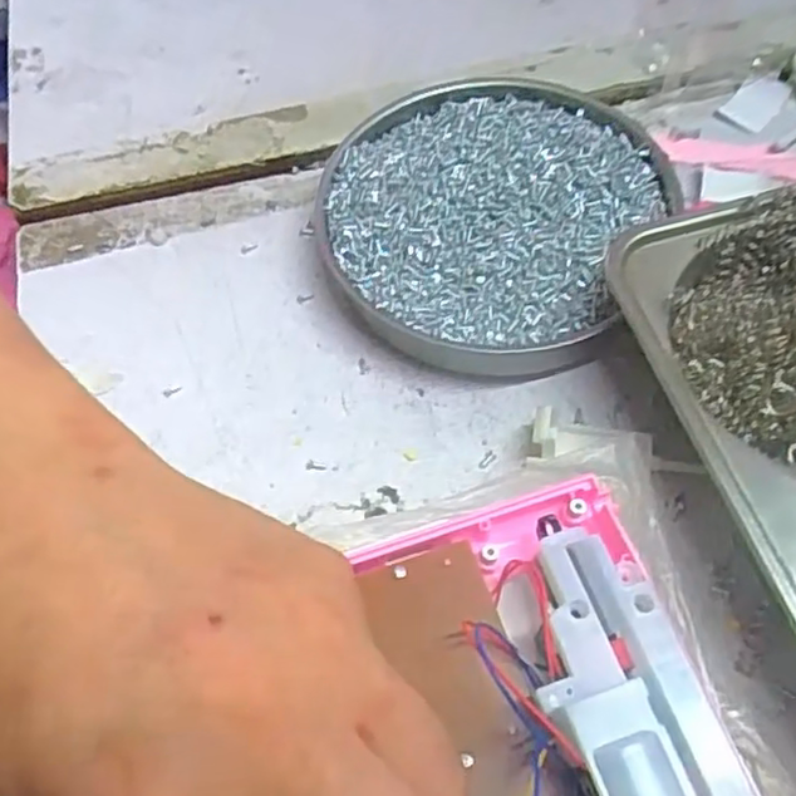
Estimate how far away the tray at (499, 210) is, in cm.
32.9
